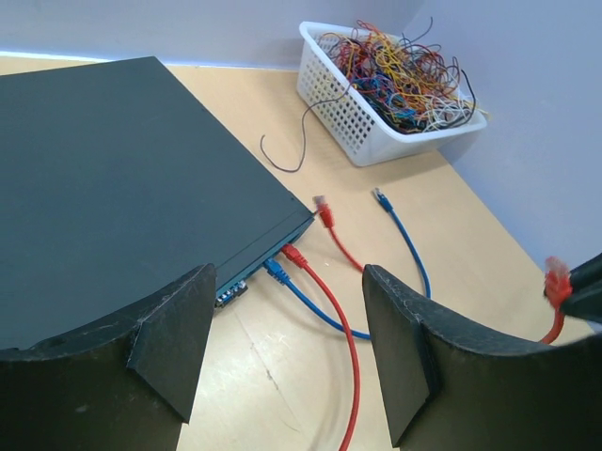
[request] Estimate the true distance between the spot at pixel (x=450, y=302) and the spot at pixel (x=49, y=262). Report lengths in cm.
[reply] 47.6 cm
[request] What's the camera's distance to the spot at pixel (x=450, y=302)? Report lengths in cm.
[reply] 52.1 cm
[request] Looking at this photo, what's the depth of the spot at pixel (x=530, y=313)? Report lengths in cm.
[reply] 59.8 cm
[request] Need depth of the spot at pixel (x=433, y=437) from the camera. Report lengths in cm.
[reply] 7.6 cm
